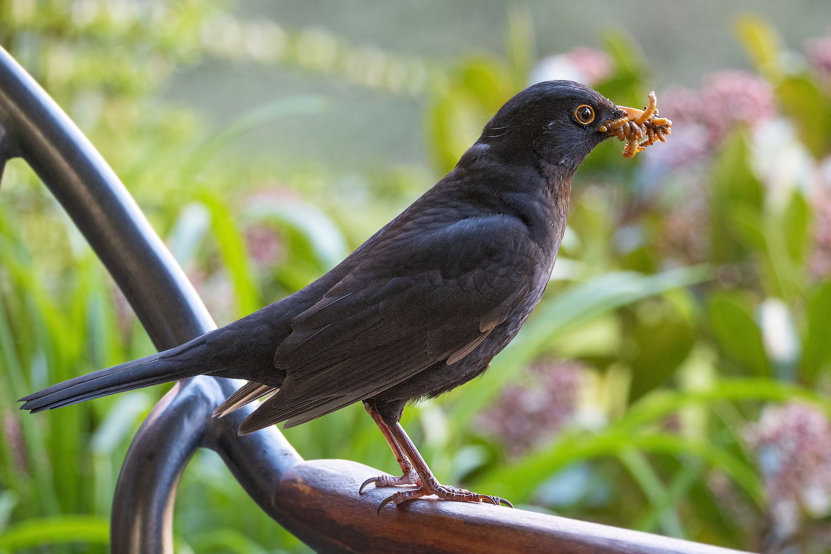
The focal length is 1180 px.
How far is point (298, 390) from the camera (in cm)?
41.3
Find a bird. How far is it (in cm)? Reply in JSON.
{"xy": [404, 290], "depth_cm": 42.6}
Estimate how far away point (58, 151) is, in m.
0.45
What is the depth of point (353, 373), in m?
0.42
